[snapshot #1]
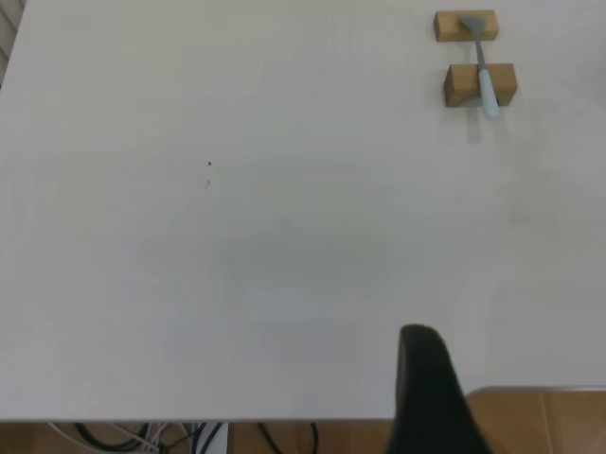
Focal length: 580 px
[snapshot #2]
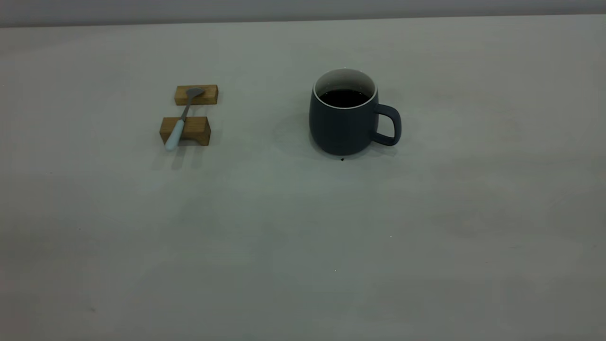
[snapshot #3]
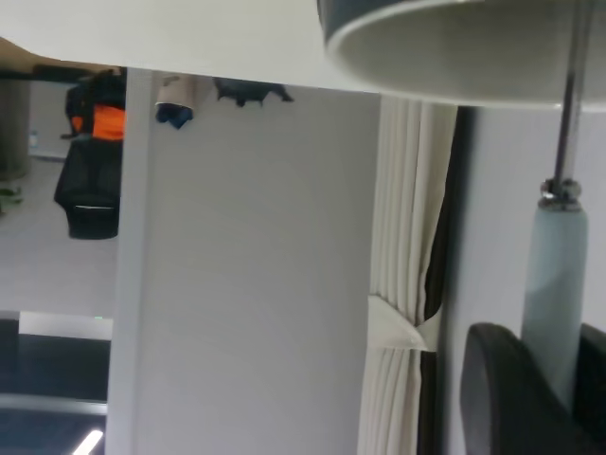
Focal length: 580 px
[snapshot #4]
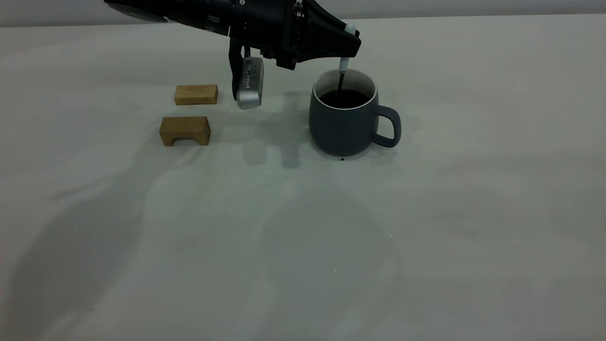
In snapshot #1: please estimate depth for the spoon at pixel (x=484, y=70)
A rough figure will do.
563 mm.

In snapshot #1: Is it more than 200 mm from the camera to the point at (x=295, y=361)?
Yep.

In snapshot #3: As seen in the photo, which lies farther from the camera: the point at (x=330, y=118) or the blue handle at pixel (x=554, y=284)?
The point at (x=330, y=118).

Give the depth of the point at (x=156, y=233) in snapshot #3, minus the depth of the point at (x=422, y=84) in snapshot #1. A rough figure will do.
917 mm.

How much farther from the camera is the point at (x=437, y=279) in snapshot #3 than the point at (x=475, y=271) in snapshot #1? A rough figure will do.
708 mm.

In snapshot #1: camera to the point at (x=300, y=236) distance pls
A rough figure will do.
532 mm.

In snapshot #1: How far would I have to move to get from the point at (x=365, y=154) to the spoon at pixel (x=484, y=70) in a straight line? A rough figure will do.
139 mm.

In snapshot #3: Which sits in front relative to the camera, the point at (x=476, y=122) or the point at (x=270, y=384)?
The point at (x=476, y=122).

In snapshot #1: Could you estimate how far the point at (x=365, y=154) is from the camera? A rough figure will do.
569 mm.

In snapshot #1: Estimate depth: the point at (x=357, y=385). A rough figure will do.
476 mm.

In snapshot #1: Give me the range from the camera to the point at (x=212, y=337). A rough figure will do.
493 mm.

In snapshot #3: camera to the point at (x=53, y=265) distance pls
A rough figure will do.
3986 mm.

